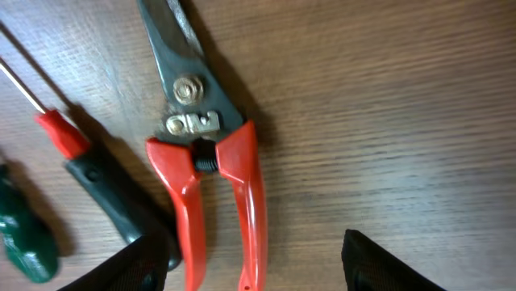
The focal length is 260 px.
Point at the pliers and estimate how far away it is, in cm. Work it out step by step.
Location: (201, 118)
Edge pixels: (147, 153), (255, 136)
Apparent size = √((255 - 147)² + (153 - 136)²) = 109 px
Physical size ≈ 5.0 cm
Depth = focal length × physical size / apparent size = 260 × 5.0 / 109 = 11.9 cm
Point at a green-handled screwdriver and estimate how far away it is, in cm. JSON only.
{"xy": [29, 242], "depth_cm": 14.3}
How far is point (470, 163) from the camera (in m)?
0.125
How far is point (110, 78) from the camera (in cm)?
12.0
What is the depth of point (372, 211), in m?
0.138
